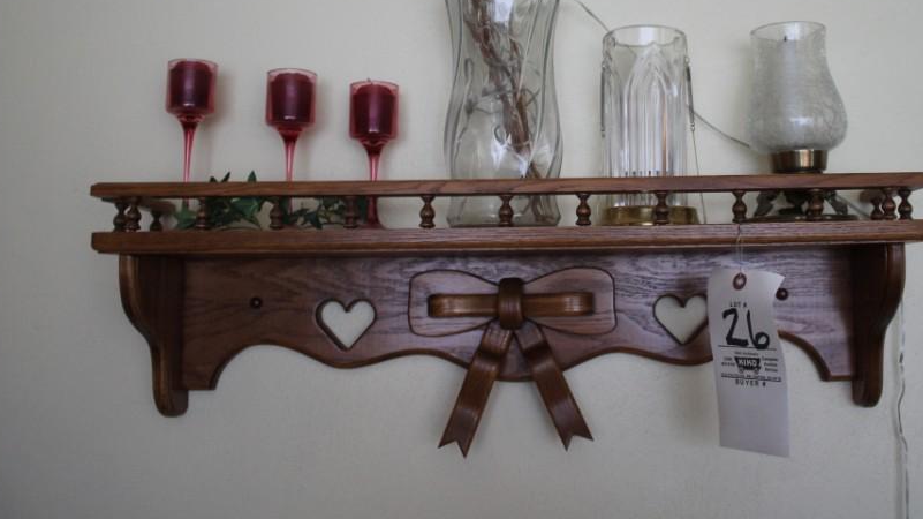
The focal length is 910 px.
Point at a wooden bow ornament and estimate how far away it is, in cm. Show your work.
Position in the image: (509, 323)
Edges: (415, 332), (613, 328)
Apparent size = √((613 - 415)² + (332 - 328)²) = 198 px
Actual size ≈ 20.9 cm
Depth = focal length × actual size / apparent size = 910 × 20.9 / 198 = 96.1 cm
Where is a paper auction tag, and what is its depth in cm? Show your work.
Position in the image: (747, 360)
Edges: (738, 270), (758, 450)
Apparent size = √((758 - 738)² + (450 - 270)²) = 181 px
Actual size ≈ 17.3 cm
Depth = focal length × actual size / apparent size = 910 × 17.3 / 181 = 87.0 cm
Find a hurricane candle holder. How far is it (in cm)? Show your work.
Position in the image: (794, 98)
Edges: (785, 22), (803, 172)
Apparent size = √((803 - 785)² + (172 - 22)²) = 151 px
Actual size ≈ 15.8 cm
Depth = focal length × actual size / apparent size = 910 × 15.8 / 151 = 95.2 cm
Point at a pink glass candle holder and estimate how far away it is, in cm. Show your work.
Position in the image: (373, 126)
Edges: (372, 226), (373, 81)
Apparent size = √((373 - 372)² + (226 - 81)²) = 145 px
Actual size ≈ 15.4 cm
Depth = focal length × actual size / apparent size = 910 × 15.4 / 145 = 96.6 cm
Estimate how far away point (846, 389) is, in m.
1.005
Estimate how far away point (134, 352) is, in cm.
100.3
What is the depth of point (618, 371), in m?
1.005
